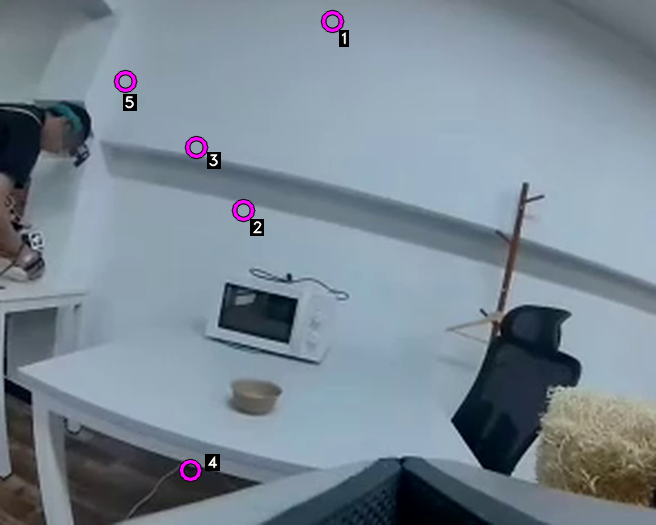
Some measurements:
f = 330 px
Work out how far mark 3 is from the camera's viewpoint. 1.59 m
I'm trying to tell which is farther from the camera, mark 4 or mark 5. mark 5
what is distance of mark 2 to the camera 1.69 m
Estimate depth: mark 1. 1.59 m
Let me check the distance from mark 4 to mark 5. 2.00 m
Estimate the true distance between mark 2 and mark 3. 0.37 m
